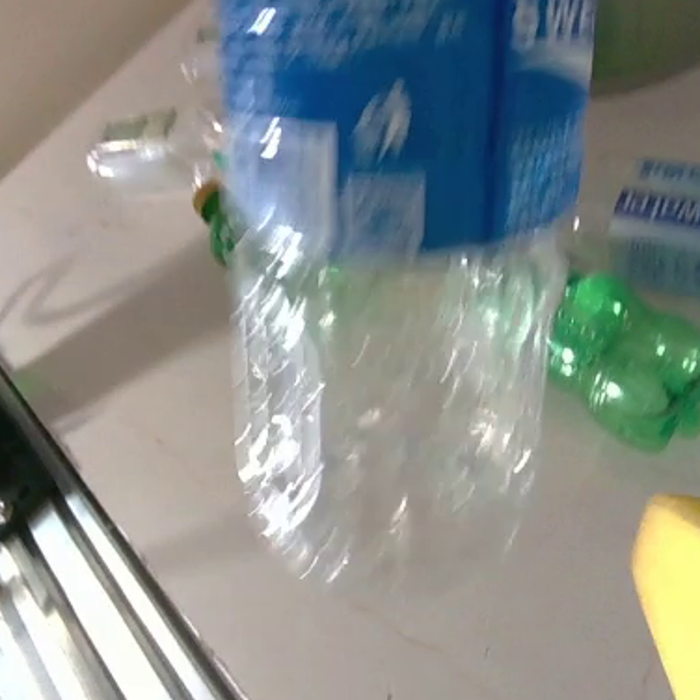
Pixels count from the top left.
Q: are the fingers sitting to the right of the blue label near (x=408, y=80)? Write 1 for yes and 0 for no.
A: 0
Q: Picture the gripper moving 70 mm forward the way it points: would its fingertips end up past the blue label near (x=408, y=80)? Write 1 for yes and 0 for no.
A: 1
